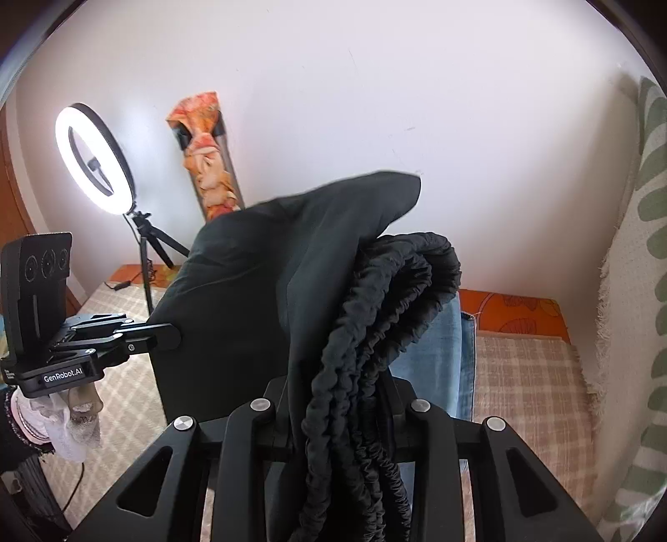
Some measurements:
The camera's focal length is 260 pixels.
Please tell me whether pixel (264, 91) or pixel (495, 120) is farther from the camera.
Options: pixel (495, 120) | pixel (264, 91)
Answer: pixel (264, 91)
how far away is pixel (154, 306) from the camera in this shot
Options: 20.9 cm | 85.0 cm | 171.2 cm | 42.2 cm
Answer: 42.2 cm
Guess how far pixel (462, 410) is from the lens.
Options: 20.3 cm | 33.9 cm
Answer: 20.3 cm
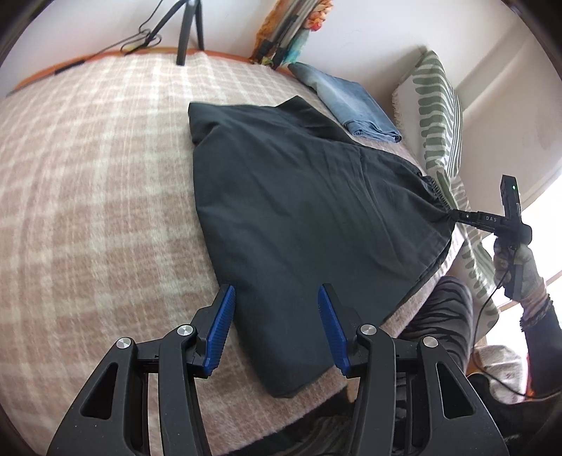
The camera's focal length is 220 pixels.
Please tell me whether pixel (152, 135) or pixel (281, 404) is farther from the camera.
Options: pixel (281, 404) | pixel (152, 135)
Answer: pixel (152, 135)
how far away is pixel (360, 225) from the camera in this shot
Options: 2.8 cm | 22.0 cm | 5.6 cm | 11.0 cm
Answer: 22.0 cm
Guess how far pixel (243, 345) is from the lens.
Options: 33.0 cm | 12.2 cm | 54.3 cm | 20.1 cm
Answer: 12.2 cm
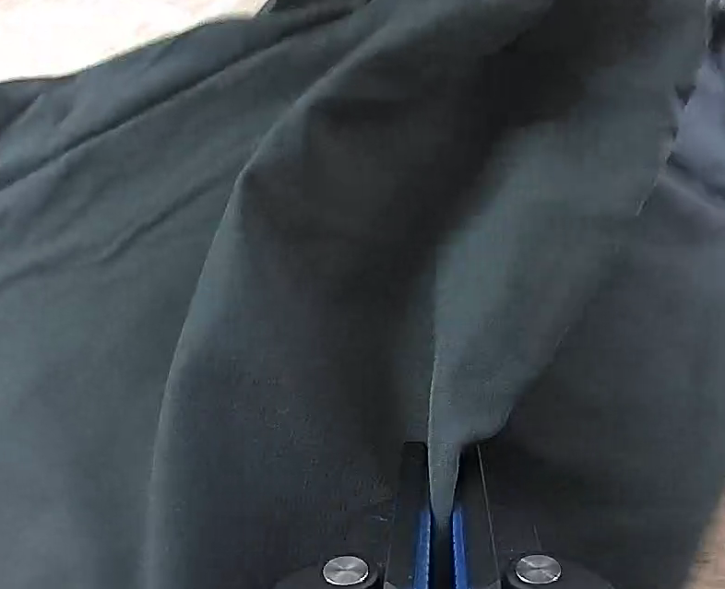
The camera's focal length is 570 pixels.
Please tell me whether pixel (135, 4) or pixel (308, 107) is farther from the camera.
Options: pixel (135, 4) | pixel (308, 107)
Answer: pixel (135, 4)
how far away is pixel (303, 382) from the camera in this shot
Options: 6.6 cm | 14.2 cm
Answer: 14.2 cm
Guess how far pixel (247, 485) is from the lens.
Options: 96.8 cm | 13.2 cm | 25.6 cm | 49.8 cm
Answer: 13.2 cm
